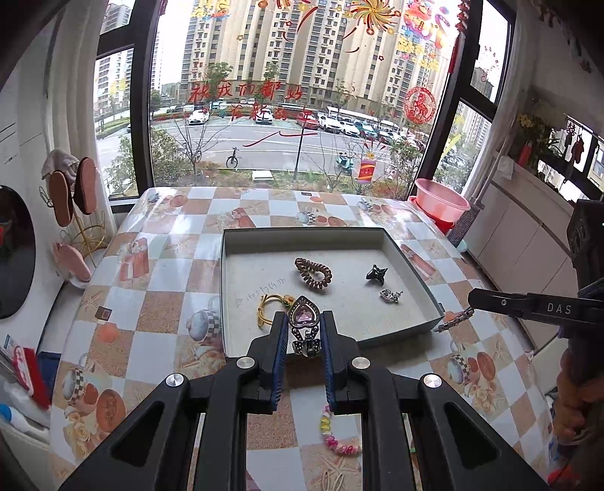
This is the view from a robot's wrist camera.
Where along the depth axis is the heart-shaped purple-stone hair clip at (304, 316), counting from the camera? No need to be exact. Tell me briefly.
That's 0.13 m.
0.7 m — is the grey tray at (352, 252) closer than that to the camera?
yep
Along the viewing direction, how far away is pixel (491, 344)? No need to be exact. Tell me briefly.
Pixel (491, 344) sits about 0.28 m away.
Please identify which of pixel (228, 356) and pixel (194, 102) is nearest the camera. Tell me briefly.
That would be pixel (228, 356).
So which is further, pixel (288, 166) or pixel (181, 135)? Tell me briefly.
Pixel (288, 166) lies farther out.
